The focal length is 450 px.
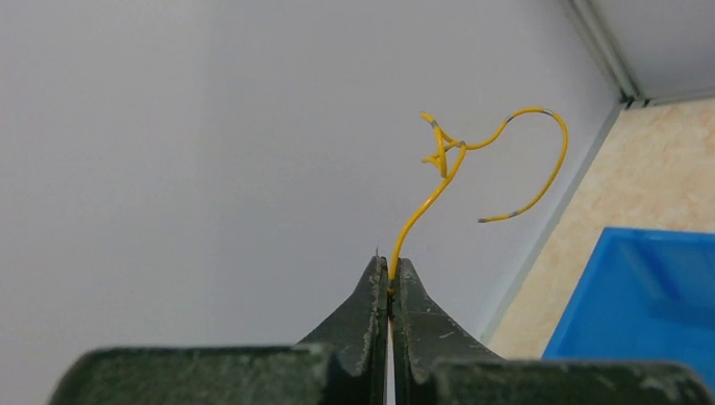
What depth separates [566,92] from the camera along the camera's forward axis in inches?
26.98

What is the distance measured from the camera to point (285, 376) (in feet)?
0.109

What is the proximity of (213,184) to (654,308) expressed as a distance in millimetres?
475

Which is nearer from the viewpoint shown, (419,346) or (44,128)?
(419,346)

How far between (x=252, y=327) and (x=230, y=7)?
0.327 metres

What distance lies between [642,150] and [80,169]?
2.233 ft

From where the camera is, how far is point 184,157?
44.8cm

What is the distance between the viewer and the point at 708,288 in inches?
15.29

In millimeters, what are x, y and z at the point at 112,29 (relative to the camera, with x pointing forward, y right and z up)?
(415, -216, 153)

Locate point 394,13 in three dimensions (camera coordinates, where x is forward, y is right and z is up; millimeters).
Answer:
(542, 46, 228)

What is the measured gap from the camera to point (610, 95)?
731mm

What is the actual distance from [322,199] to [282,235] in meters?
0.060

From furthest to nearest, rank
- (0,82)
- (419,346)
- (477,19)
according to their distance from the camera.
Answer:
(477,19) → (0,82) → (419,346)

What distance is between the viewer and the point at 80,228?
41.2cm

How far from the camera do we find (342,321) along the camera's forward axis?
9.3cm

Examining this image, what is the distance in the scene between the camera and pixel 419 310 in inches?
3.80

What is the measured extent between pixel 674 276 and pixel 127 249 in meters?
0.517

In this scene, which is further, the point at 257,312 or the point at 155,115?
the point at 257,312

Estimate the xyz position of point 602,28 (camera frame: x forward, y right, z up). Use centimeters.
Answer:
(67.7, 38.3, 27.3)

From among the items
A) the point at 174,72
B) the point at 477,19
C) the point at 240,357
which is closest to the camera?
the point at 240,357

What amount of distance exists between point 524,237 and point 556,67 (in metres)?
0.268

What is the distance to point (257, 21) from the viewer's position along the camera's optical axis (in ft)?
1.551

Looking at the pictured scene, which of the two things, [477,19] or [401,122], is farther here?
[477,19]
